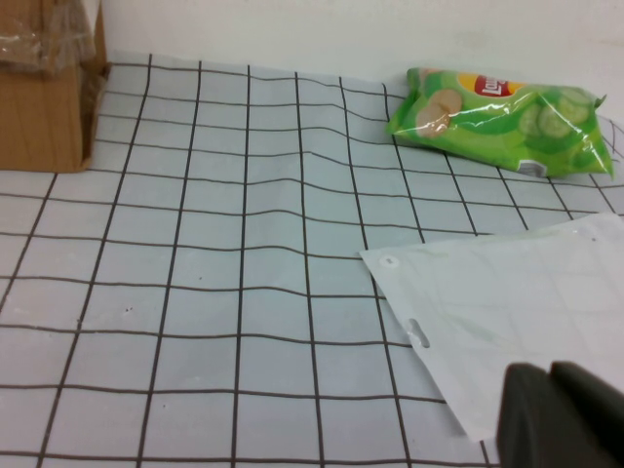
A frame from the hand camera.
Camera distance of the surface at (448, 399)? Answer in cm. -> About 40.4 cm from the camera.
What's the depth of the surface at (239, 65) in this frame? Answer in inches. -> 27.8 in or so.
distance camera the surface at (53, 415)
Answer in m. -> The surface at (53, 415) sits about 0.346 m away.
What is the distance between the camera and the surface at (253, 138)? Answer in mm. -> The depth is 601 mm.
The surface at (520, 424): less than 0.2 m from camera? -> yes
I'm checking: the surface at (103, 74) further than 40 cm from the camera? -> yes
